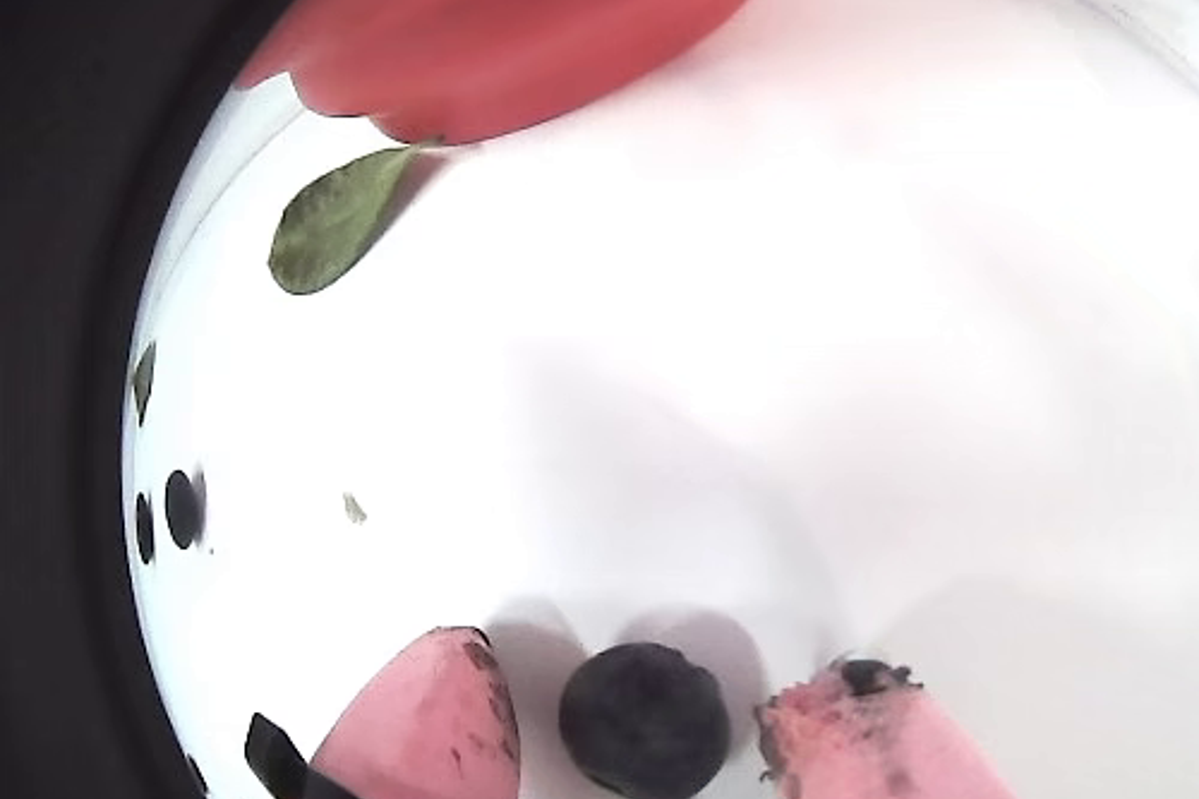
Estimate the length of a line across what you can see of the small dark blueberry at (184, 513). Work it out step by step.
Real size ≈ 1.2 cm
Edges: (184, 473), (184, 548)
Size in the image = 548 - 473 = 75 px
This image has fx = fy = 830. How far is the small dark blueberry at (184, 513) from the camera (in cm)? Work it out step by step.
Depth = focal length · real size / size in the image = 830 · 1.2 / 75 = 13.3 cm
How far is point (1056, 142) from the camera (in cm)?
12.4
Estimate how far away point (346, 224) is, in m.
0.126
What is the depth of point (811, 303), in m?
0.125
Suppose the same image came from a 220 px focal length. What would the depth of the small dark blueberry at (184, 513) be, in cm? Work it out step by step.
Depth = focal length · real size / size in the image = 220 · 1.2 / 75 = 3.5 cm
